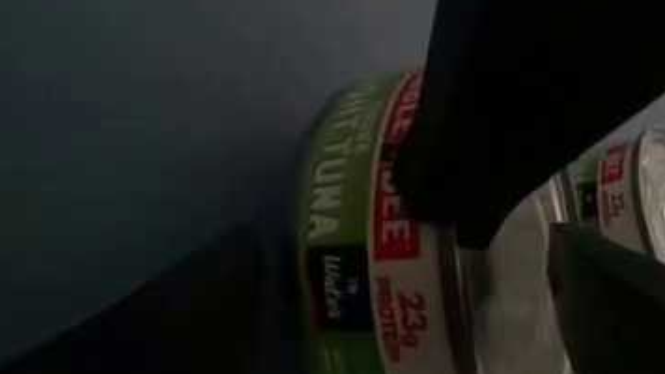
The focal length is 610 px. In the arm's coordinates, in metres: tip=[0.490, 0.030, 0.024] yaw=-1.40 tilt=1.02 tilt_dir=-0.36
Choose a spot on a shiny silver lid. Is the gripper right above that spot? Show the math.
Shiny silver lid: at (523, 331)
Going straight down, the gripper lands at: (303, 279)
Gap right in the picture ≈ 0.019 m
Gap up in the picture ≈ -0.013 m
Picture right, in the arm's axes = (cos(yaw), sin(yaw)) = (cos(-1.40), sin(-1.40)) = (0.170, -0.985)
Picture up, in the arm's axes = (-sin(yaw), cos(yaw)) = (0.985, 0.170)
Move = gap right × picture right + gap up × picture up = 0.019 × (0.170, -0.985) + (-0.013) × (0.985, 0.170) = (-0.010, -0.021) m
New position = tip + move = (0.490, 0.030) + (-0.010, -0.021) = (0.480, 0.009) m
Length of the move = √((-0.010)² + (-0.021)²) = 0.023 m
Lined up (within 0.02 m)? 0.023 ≥ 0.02, so no
